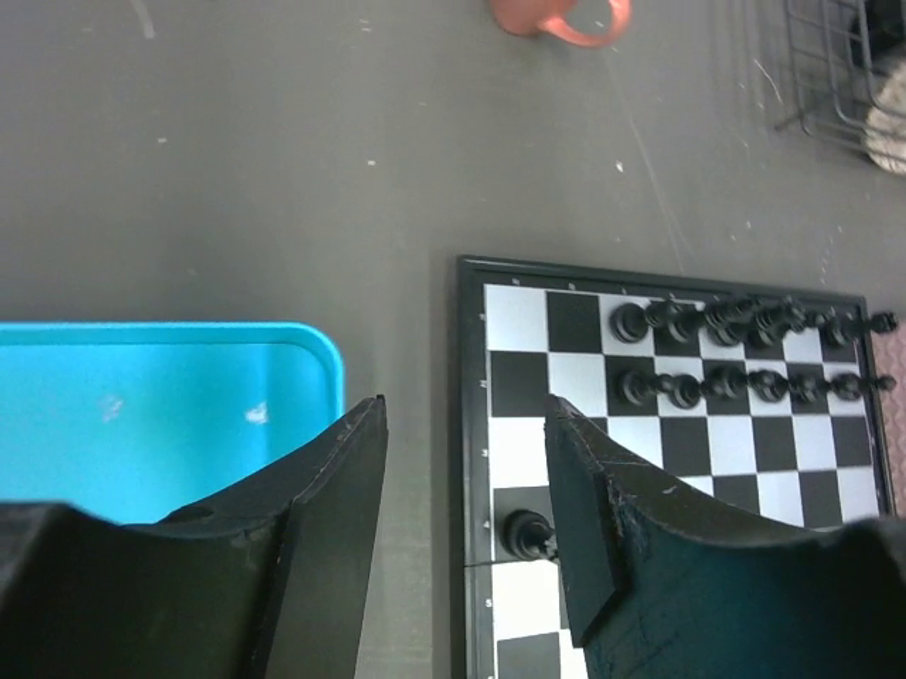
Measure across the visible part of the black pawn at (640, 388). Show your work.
True size ≈ 2.9 cm
Edges: (619, 388), (671, 388)
Size in pixels = 671 − 619 = 52 px
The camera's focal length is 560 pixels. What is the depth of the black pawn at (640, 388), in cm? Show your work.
Depth = focal length × true size / size in pixels = 560 × 2.9 / 52 = 31.2 cm
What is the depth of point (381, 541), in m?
0.277
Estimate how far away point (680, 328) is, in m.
0.322
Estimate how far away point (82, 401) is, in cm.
24.1
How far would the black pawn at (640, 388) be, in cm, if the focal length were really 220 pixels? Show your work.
Depth = focal length × true size / size in pixels = 220 × 2.9 / 52 = 12.3 cm
